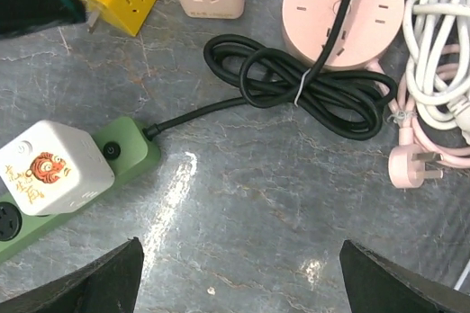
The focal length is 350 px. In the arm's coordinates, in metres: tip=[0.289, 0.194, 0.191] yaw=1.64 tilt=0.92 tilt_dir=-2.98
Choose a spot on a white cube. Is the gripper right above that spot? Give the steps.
White cube: pixel (52, 167)
Going straight down, the gripper lands at: (267, 231)
Offset right in the picture ≈ -0.150 m
Offset up in the picture ≈ 0.050 m
Picture right, in the arm's axes = (cos(yaw), sin(yaw)) = (cos(1.64), sin(1.64)) = (-0.069, 0.998)
Picture up, in the arm's axes = (-sin(yaw), cos(yaw)) = (-0.998, -0.069)
Move = offset right * picture right + offset up * picture up = -0.150 * (-0.069, 0.998) + 0.050 * (-0.998, -0.069) = (-0.040, -0.153) m
Goal = tip + move = (0.289, 0.194) + (-0.040, -0.153) = (0.249, 0.041) m
Distance to move = sqrt((-0.040)^2 + (-0.153)^2) = 0.158 m
Lined up (within 0.02 m)? 0.158 >= 0.02, so no
